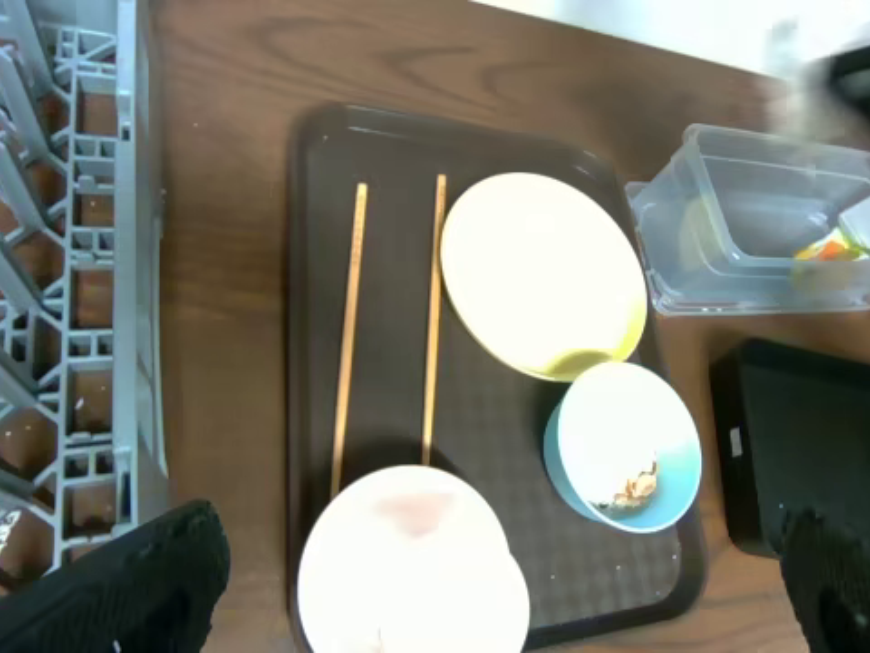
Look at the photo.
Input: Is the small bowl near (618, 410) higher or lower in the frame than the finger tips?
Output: higher
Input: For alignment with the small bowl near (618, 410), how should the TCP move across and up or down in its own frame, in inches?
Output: right 3.6 inches, down 7.5 inches
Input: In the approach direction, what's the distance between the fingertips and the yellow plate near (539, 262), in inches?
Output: 15.6 inches
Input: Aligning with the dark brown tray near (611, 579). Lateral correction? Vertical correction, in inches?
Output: right 3.1 inches, down 10.8 inches
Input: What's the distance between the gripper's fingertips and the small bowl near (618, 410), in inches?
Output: 15.0 inches
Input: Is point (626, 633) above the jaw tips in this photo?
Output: no
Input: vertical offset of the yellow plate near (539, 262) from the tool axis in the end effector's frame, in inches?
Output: down 3.8 inches
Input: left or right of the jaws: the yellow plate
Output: right
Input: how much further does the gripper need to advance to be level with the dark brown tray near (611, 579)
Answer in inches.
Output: 9.0 inches
